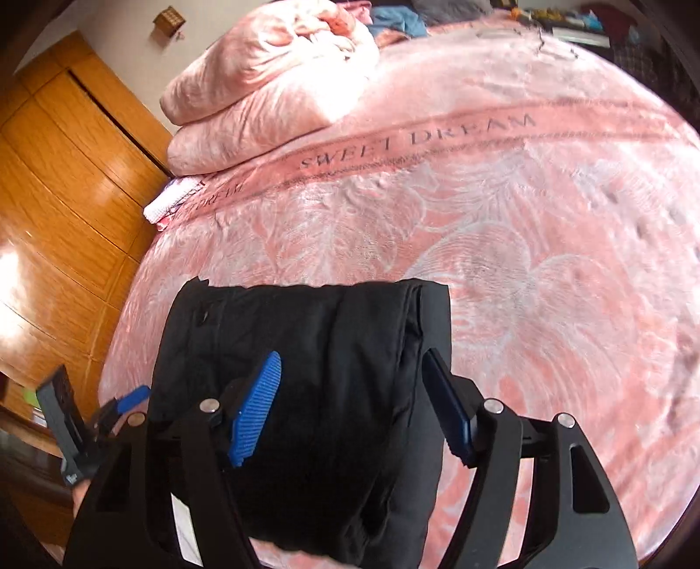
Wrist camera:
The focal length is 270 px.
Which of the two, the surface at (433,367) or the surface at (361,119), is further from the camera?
The surface at (361,119) is the more distant one.

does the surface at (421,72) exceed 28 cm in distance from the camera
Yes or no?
yes

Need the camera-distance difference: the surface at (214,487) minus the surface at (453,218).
Roughly -21.5 cm.

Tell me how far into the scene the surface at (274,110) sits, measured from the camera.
About 48.5 cm.

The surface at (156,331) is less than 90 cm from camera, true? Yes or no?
yes

